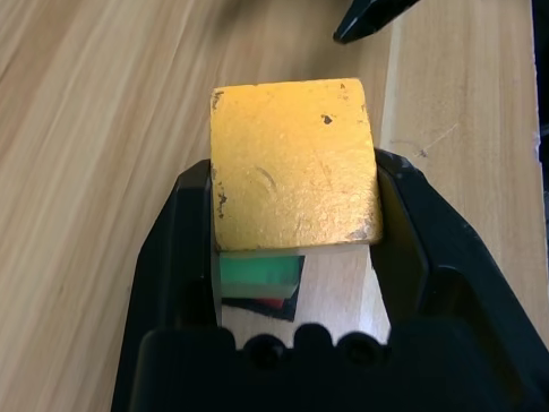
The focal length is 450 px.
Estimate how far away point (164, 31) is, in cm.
30.6
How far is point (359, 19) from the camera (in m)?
0.181
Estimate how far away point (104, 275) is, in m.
0.238
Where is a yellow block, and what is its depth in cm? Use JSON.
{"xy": [293, 161], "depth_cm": 11.1}
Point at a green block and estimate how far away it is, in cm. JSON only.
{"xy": [258, 272], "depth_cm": 15.5}
